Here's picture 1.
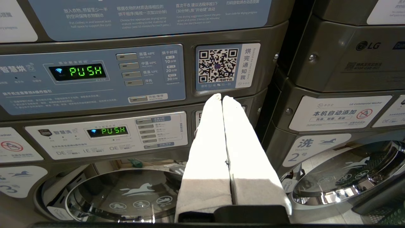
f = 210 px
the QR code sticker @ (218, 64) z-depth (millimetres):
334
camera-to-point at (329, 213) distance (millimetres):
1088
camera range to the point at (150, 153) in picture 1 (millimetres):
466
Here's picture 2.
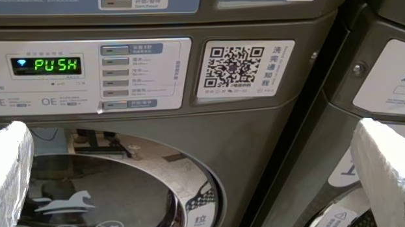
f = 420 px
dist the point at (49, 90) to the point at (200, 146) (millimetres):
230
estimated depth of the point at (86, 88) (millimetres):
468
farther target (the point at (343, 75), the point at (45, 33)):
point at (343, 75)
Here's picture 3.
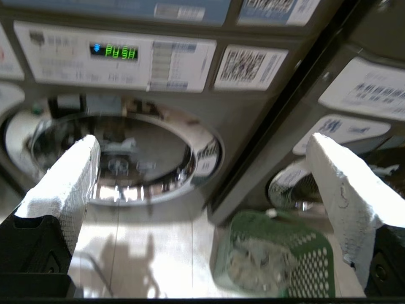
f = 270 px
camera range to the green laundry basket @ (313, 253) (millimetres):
1102
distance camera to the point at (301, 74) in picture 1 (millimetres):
407
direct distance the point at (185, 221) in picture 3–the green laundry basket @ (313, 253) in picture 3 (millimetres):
535
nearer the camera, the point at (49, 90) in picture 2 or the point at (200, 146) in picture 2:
point at (49, 90) in picture 2
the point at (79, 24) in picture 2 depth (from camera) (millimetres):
406
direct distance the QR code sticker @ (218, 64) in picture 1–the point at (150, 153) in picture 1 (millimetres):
254
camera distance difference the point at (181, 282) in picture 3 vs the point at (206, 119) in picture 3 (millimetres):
553
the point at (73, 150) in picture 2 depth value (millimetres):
559
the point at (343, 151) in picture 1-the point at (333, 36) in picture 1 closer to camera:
point at (333, 36) in picture 1
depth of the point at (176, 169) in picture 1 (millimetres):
565
